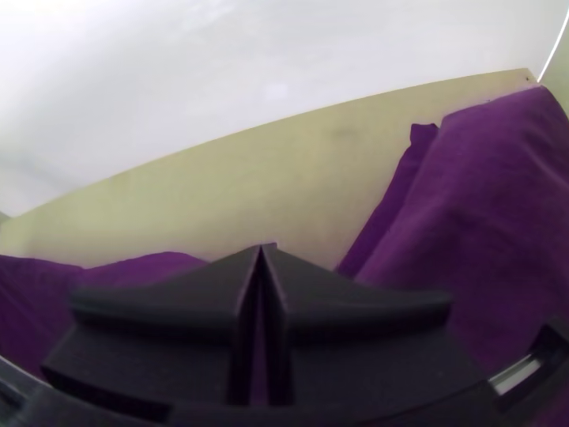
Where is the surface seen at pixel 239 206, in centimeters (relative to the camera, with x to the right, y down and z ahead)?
(-4.6, -0.7, 27.7)

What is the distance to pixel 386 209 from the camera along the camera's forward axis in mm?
187

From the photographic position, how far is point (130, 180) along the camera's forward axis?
1.077 feet

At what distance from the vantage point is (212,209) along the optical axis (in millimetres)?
284

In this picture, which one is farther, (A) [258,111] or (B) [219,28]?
(A) [258,111]

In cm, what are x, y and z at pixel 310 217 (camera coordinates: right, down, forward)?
(2.4, 0.4, 25.5)

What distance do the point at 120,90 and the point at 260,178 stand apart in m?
0.275

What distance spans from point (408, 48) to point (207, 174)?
35.1 cm

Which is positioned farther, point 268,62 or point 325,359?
point 268,62

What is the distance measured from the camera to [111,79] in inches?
12.02

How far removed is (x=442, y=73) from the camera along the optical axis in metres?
0.378

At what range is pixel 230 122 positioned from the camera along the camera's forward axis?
1.467 ft

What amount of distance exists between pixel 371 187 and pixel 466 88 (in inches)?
7.11

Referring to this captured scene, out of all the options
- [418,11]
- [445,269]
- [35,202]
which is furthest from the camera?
[35,202]

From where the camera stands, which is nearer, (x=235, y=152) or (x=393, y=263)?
(x=393, y=263)

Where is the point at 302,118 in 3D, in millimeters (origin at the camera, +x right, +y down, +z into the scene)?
(21, -105, 288)

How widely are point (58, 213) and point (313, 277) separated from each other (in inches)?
19.87

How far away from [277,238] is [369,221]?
9.3cm

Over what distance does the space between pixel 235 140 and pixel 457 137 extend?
238mm

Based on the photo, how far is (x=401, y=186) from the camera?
18.4cm

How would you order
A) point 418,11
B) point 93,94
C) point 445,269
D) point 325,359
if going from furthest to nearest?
point 93,94, point 418,11, point 445,269, point 325,359

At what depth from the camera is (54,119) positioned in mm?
338

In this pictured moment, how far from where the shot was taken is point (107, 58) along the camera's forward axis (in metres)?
0.269
